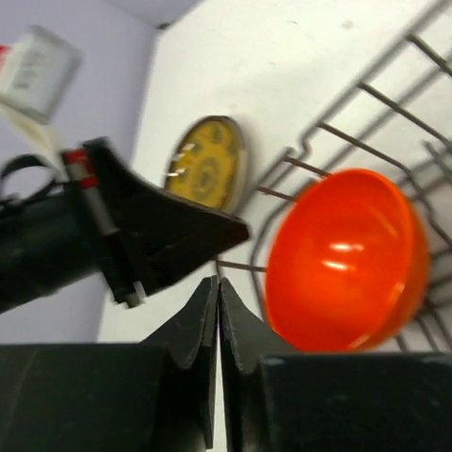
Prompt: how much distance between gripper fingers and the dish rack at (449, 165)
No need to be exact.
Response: 18 cm

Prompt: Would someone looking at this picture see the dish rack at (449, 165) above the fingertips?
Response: Yes

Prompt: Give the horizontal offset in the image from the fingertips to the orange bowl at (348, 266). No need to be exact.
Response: Right 8 cm

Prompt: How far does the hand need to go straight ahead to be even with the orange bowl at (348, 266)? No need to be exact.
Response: 5 cm

